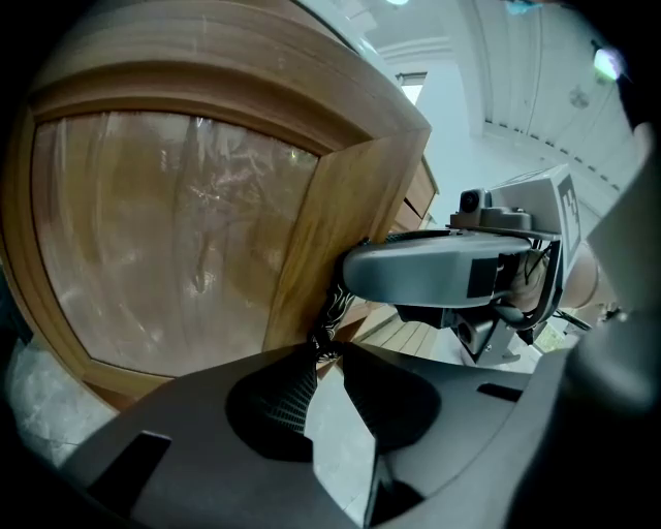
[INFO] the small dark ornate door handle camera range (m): 0.10
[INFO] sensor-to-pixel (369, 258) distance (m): 0.07
